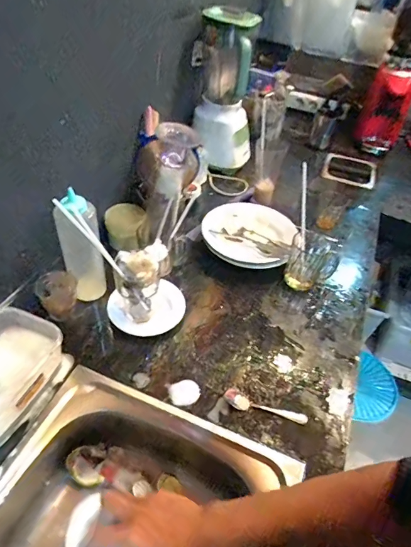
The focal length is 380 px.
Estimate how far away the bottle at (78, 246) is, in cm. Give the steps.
Endpoints: (69, 187), (92, 301)
Physical span ≈ 21.8 cm
Span in pixels = sqrt((92 - 69)^2 + (301 - 187)^2) = 116 px
Depth = focal length * physical span / span in pixels = 380 * 21.8 / 116 = 71.4 cm
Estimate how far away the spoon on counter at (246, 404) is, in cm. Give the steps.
Endpoints: (223, 394), (305, 424)
Physical span ≈ 14.3 cm
Span in pixels = sqrt((305 - 223)^2 + (424 - 394)^2) = 87 px
Depth = focal length * physical span / span in pixels = 380 * 14.3 / 87 = 62.5 cm
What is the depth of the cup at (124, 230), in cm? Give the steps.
Endpoints: (124, 202), (125, 250)
Physical span ≈ 10.9 cm
Span in pixels = sqrt((125 - 124)^2 + (250 - 202)^2) = 48 px
Depth = focal length * physical span / span in pixels = 380 * 10.9 / 48 = 86.3 cm
